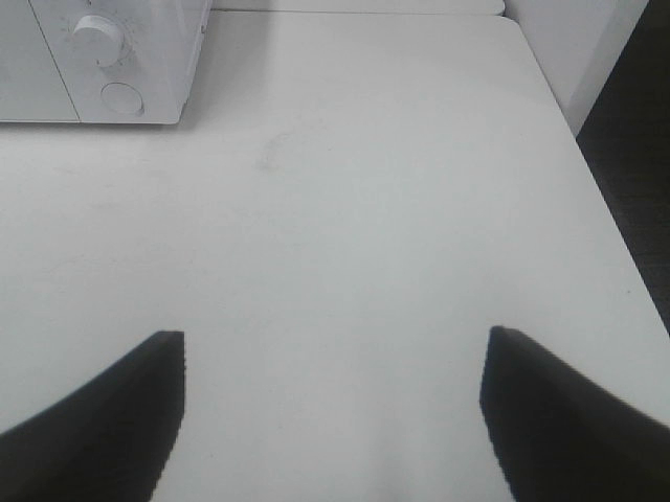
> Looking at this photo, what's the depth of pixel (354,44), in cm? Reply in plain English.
Close to 63.7 centimeters.
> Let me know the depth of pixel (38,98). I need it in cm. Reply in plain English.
Somewhere near 47.4 centimeters.
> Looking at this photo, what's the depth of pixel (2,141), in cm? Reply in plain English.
About 49.5 centimeters from the camera.
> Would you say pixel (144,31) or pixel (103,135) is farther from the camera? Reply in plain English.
Looks like pixel (103,135).
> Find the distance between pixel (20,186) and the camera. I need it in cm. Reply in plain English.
The camera is 45.8 centimeters from pixel (20,186).
